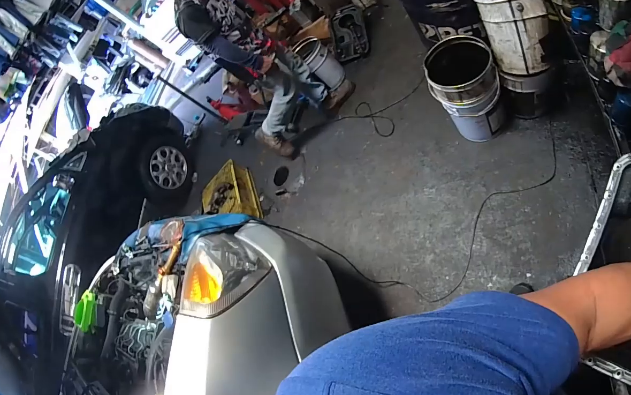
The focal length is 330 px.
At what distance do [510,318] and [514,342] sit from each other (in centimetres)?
2.6

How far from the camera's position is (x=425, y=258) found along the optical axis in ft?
4.83

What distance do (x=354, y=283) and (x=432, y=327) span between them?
4.995 ft

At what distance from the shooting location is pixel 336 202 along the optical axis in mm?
1937

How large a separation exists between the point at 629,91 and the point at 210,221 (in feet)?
4.54

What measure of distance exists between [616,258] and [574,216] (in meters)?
0.87

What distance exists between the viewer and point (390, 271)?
1.56 m

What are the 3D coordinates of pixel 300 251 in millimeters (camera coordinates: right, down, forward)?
(-53, 180, 1117)

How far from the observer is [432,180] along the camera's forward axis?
5.267 feet

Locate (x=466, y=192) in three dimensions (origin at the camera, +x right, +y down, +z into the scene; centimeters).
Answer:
(71.4, -2.4, 145.2)

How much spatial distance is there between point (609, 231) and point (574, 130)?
1.07 meters

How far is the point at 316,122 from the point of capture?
7.553 feet

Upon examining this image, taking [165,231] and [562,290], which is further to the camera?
[165,231]

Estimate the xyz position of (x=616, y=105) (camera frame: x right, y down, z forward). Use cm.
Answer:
(72.3, -24.3, 53.5)

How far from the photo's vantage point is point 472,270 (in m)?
1.32

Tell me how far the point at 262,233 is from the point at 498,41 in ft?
3.72

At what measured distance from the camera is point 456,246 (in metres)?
1.40

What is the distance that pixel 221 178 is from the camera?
2563 mm

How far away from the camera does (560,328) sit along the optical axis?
0.19 metres
